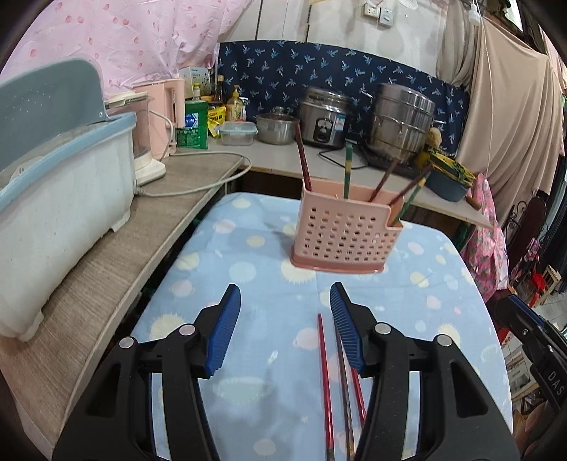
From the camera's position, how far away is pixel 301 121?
860 mm

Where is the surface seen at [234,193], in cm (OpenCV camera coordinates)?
(-13.5, -9.8, 57.7)

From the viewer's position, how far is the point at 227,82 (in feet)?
3.247

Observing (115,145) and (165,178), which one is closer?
(115,145)

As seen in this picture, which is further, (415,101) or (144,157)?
(415,101)

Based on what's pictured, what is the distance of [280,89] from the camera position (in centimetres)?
100.2

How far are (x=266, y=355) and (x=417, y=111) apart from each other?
900 mm

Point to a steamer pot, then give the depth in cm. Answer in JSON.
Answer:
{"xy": [402, 126], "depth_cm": 67.2}

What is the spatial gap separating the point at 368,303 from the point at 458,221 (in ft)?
2.594

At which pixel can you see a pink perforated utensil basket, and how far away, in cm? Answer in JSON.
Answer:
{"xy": [346, 238], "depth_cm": 34.2}

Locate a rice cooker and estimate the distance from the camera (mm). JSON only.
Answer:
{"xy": [324, 119], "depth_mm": 802}

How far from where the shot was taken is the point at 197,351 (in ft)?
0.215

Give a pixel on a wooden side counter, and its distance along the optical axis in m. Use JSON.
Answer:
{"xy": [117, 255], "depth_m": 0.260}

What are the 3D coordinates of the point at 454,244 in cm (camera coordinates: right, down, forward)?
(83.9, 7.1, 83.6)

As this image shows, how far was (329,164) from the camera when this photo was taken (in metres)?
0.748

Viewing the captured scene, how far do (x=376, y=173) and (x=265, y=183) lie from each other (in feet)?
1.406

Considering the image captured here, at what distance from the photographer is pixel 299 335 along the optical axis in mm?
278

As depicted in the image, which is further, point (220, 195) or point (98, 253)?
point (220, 195)

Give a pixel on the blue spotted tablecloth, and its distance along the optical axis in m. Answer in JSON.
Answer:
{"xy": [248, 270], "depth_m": 0.364}

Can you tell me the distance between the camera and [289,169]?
2.150 ft

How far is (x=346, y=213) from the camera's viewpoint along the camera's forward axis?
12.40 inches

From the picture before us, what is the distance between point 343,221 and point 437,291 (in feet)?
0.883
